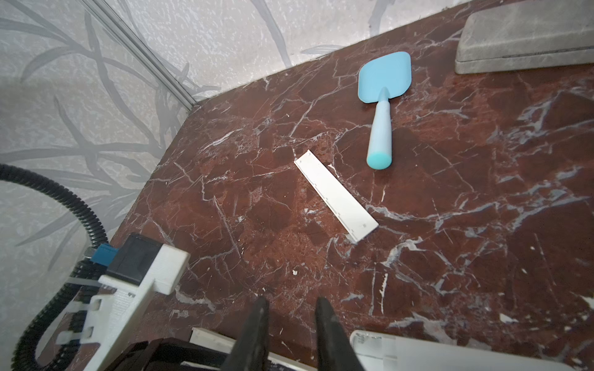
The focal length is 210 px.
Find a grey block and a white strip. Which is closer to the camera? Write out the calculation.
Grey block: at (533, 34), depth ≈ 20.8 cm
White strip: at (347, 209), depth ≈ 24.2 cm
Comparison: 20.8 < 24.2
Closer: grey block
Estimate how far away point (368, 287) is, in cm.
19.6
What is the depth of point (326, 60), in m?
0.432
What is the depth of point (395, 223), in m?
0.213
